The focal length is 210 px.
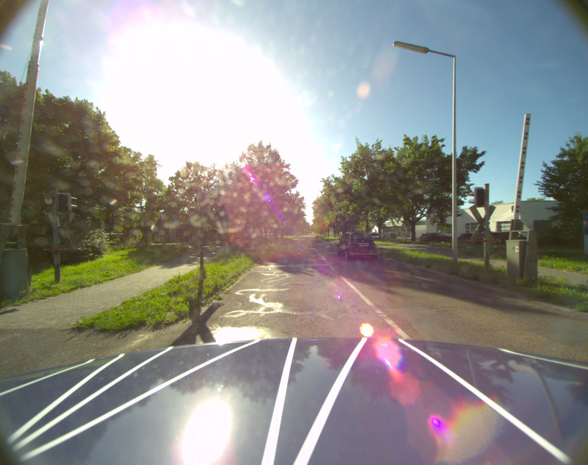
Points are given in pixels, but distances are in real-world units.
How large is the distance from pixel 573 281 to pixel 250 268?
35.9 feet

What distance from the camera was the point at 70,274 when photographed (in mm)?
8353

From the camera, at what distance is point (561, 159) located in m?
15.6

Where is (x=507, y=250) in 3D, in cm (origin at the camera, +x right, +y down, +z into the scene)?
(574, 43, 557)

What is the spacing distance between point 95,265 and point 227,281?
8.42m

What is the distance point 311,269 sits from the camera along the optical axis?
28.9 feet

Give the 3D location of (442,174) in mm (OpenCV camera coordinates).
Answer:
(16724, -6865, 23416)

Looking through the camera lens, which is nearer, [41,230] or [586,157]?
[41,230]

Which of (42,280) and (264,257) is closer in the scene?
(42,280)

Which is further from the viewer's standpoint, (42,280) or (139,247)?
(139,247)

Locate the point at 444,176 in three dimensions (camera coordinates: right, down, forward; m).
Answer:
(15.88, -6.13, 21.92)

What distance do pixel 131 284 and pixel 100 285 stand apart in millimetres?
837

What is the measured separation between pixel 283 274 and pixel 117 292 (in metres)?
5.27

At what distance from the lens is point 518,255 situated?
5284mm

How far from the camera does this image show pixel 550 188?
54.2 ft

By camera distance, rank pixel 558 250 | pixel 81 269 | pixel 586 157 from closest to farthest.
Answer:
pixel 81 269
pixel 558 250
pixel 586 157

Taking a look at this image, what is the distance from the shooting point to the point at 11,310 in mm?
4684

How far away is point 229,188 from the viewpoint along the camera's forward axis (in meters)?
33.1

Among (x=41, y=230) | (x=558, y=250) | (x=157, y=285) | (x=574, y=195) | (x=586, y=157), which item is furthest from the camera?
(x=586, y=157)

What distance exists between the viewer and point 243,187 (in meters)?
26.4

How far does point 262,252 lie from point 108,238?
9819mm

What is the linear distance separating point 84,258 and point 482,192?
1741 cm

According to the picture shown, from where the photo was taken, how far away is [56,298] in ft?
17.9
